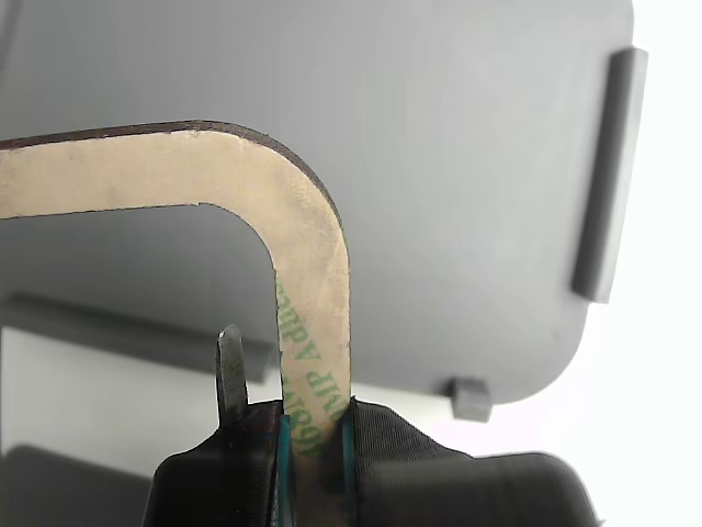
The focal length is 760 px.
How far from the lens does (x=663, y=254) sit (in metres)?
0.30

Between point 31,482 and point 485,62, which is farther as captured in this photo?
point 31,482

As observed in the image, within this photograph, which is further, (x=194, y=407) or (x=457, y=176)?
(x=194, y=407)

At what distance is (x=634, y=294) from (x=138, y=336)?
19.9 cm

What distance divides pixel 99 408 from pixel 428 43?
0.21m

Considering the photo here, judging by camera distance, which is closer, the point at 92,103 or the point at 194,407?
the point at 92,103

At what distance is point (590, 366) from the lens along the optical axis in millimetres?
300

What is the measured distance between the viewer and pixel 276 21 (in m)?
0.24

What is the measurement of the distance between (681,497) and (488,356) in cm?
13.9

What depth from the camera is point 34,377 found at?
1.054ft

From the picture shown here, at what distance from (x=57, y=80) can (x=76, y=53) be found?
0.01 m

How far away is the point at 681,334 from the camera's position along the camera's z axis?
298 mm

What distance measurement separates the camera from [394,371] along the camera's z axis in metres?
0.26

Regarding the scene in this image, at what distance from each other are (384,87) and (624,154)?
0.08 m

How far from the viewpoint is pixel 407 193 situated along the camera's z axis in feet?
0.82

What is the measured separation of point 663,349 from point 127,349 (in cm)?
21.5

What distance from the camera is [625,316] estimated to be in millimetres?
300

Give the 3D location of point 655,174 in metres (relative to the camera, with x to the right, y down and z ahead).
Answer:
(0.125, -0.046, 0.300)

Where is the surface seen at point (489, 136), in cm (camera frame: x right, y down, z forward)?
(4.2, -4.8, 24.8)

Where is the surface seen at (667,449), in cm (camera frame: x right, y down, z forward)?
(13.6, 7.5, 30.4)

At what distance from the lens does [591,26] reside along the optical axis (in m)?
0.24
